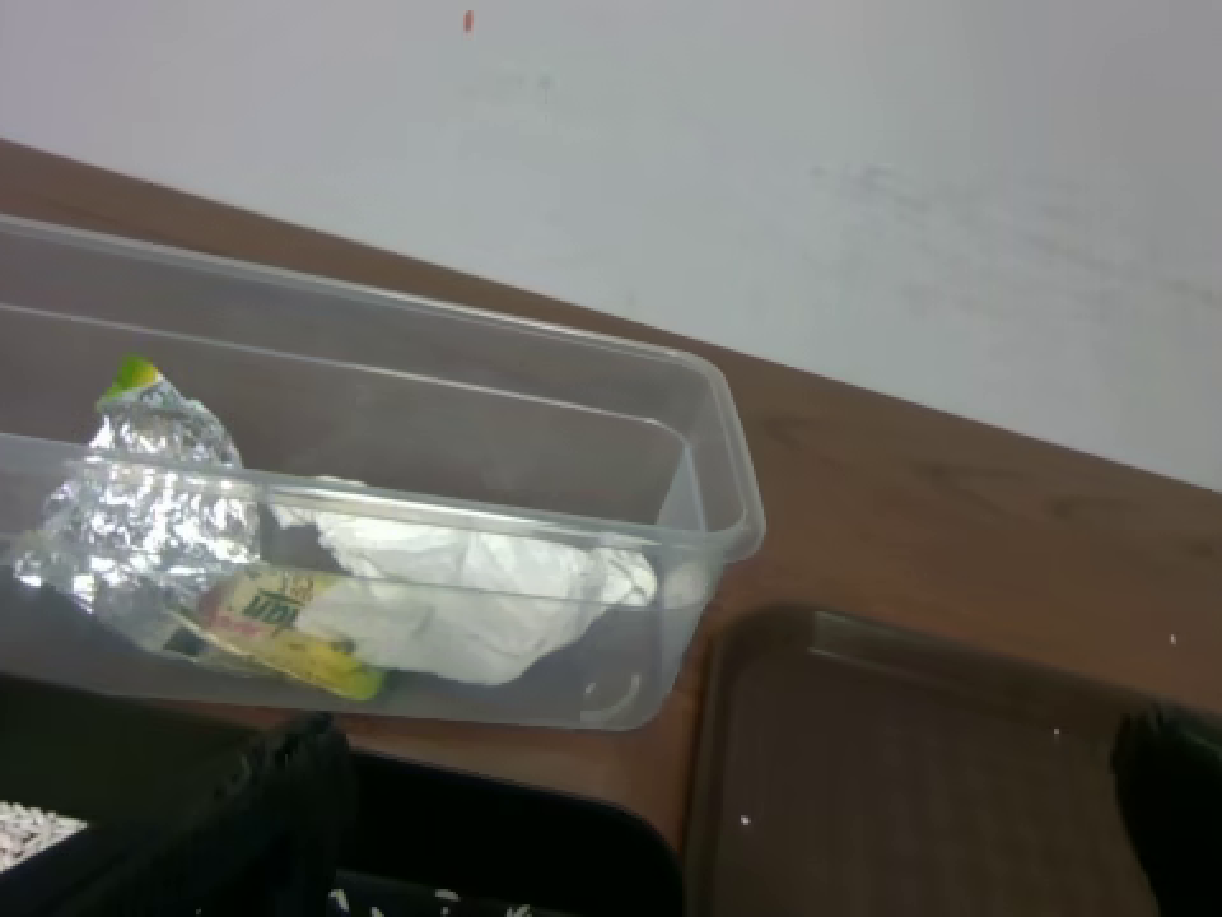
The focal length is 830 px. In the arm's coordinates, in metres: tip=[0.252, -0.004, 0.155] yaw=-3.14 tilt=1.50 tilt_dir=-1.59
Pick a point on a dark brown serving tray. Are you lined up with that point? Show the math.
Dark brown serving tray: pixel (907, 775)
Where the gripper would land, going straight down: below the image
Gap right in the image ≈ 0.122 m
Gap up in the image ≈ 0.148 m
Image right, in the arm's axes = (cos(yaw), sin(yaw)) = (cos(-3.14), sin(-3.14)) = (-1.000, -0.002)
Image up, in the arm's axes = (-sin(yaw), cos(yaw)) = (0.002, -1.000)
Move = gap right × image right + gap up × image up = 0.122 × (-1.000, -0.002) + 0.148 × (0.002, -1.000) = (-0.122, -0.148) m
New position = tip + move = (0.252, -0.004) + (-0.122, -0.148) = (0.130, -0.152) m
Length of the move = √((-0.122)² + (-0.148)²) = 0.192 m
Lined up (within 0.02 m)? 0.192 ≥ 0.02, so no
